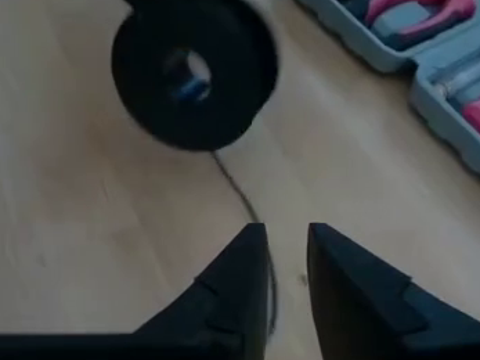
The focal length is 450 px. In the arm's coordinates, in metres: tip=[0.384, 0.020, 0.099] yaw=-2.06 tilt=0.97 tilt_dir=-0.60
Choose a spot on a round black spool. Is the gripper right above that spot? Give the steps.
Round black spool: at (192, 49)
Where the gripper would land: (233, 343)
Gap right in the image ≈ -0.028 m
Gap up in the image ≈ 0.099 m
Image right, in the arm's axes = (cos(yaw), sin(yaw)) = (cos(-2.06), sin(-2.06)) = (-0.470, -0.883)
Image up, in the arm's axes = (-sin(yaw), cos(yaw)) = (0.883, -0.470)
Move = gap right × image right + gap up × image up = -0.028 × (-0.470, -0.883) + 0.099 × (0.883, -0.470) = (0.101, -0.022) m
Target = tip + move = (0.384, 0.020) + (0.101, -0.022) = (0.485, -0.002) m
Length of the move = √(0.101² + (-0.022)²) = 0.103 m
Lined up (within 0.02 m)? 0.103 ≥ 0.02, so no
